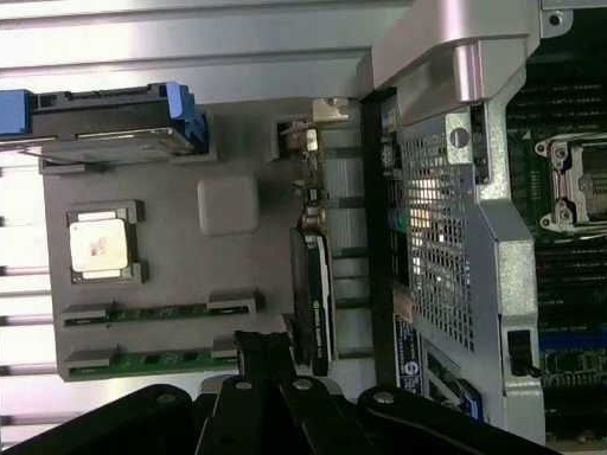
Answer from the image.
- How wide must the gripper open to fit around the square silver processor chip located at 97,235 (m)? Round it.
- Around 0.04 m across.
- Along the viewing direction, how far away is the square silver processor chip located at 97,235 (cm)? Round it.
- It's roughly 35 cm from the lens.
